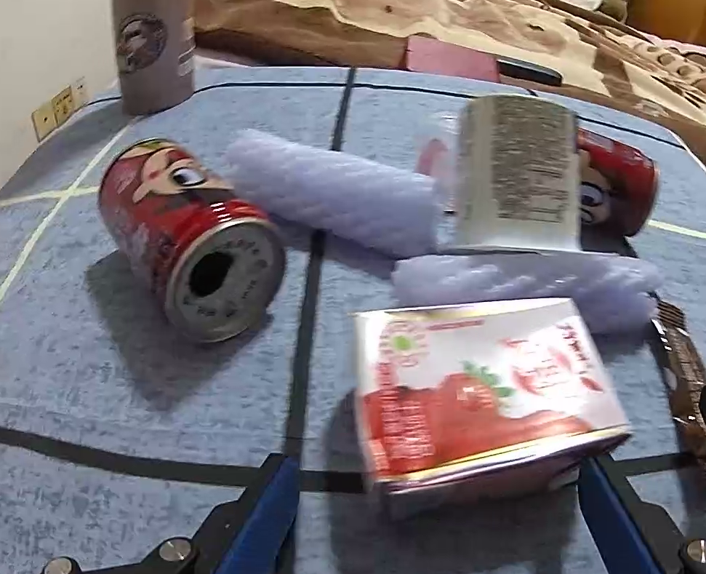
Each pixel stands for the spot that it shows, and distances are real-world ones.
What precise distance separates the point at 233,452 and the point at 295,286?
72 mm

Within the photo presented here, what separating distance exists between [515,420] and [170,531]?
4.02 inches

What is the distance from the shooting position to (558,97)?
0.368 m

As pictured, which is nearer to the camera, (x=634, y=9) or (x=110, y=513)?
(x=110, y=513)

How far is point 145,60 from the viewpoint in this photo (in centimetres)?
28.0

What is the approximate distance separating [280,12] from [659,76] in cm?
76.1

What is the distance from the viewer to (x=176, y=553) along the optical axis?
0.071m

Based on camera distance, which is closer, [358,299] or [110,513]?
[110,513]

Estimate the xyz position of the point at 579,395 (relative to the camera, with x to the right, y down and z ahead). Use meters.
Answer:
(0.059, 0.028, 0.104)

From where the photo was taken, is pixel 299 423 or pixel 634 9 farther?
pixel 634 9

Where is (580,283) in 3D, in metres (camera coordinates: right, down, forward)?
(0.079, -0.003, 0.143)

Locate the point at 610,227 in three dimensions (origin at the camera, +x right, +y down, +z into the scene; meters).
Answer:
(0.128, -0.034, 0.199)

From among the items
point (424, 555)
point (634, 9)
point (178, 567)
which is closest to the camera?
point (178, 567)

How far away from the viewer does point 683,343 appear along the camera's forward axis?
0.152 meters

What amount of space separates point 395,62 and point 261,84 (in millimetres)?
244

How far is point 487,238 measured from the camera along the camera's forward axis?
14.9cm

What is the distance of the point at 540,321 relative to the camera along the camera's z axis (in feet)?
0.396

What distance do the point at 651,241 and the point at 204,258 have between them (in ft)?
0.743

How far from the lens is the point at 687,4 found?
1317 millimetres

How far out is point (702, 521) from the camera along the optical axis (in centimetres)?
10.3

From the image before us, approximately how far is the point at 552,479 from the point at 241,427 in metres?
0.095

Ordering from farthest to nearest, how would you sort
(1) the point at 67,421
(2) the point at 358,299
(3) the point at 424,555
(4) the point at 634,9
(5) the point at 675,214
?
(4) the point at 634,9 → (5) the point at 675,214 → (2) the point at 358,299 → (1) the point at 67,421 → (3) the point at 424,555

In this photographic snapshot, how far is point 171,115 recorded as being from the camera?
0.301 m
